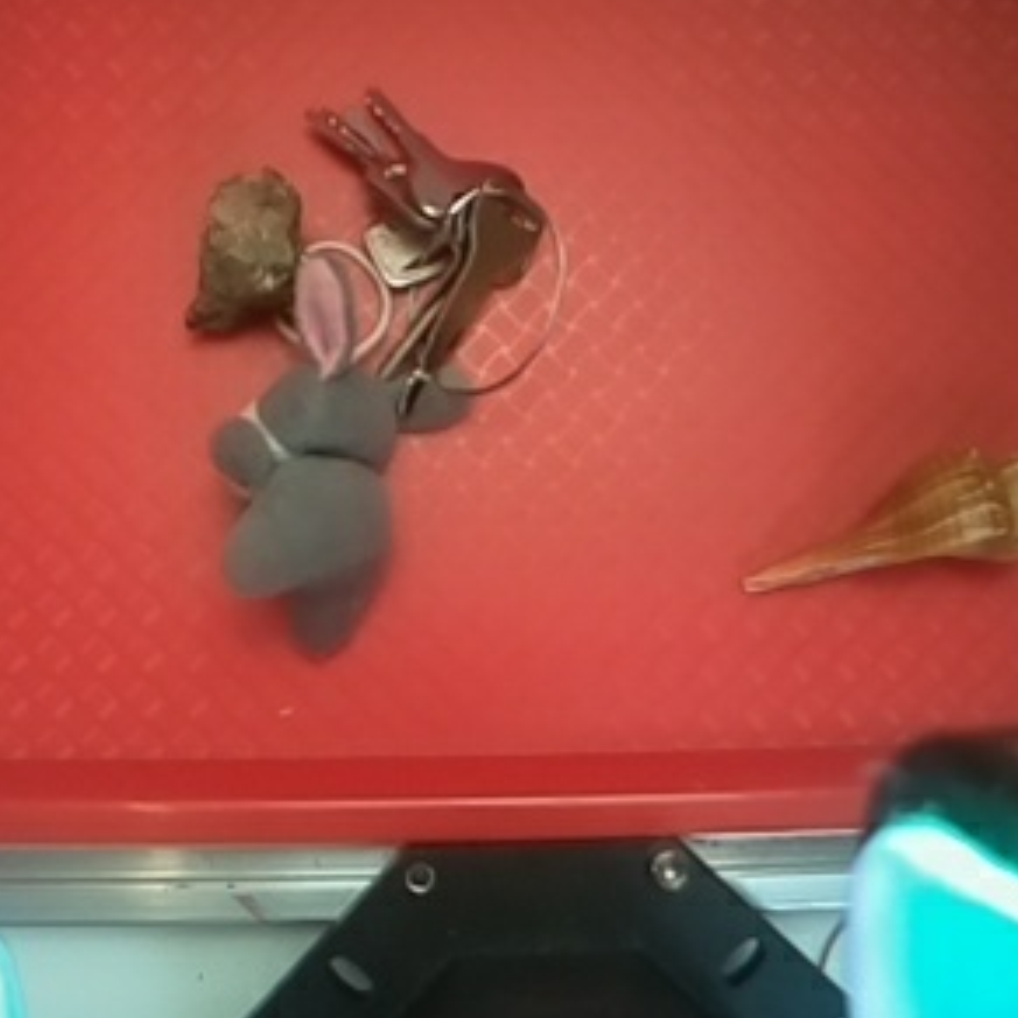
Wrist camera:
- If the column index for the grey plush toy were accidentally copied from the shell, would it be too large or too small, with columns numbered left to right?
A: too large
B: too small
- A
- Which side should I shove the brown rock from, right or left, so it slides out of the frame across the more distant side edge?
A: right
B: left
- B
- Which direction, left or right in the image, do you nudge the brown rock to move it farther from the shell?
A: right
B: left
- B
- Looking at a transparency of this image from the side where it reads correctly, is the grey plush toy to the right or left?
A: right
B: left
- B
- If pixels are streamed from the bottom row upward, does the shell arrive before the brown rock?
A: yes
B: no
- A
